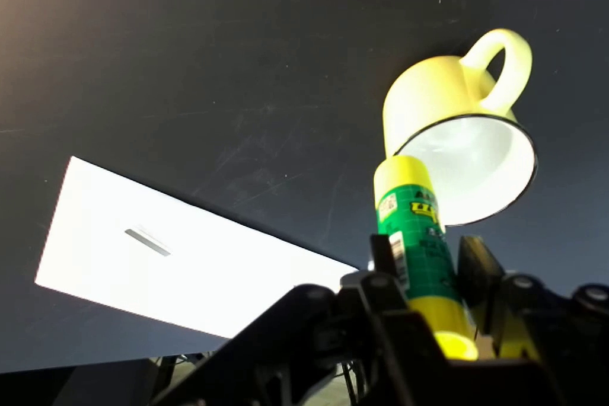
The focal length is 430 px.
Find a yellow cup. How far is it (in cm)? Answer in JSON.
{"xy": [478, 175], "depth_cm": 29.7}
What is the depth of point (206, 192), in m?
0.402
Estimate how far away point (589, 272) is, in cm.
51.2
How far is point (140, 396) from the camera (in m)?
2.076
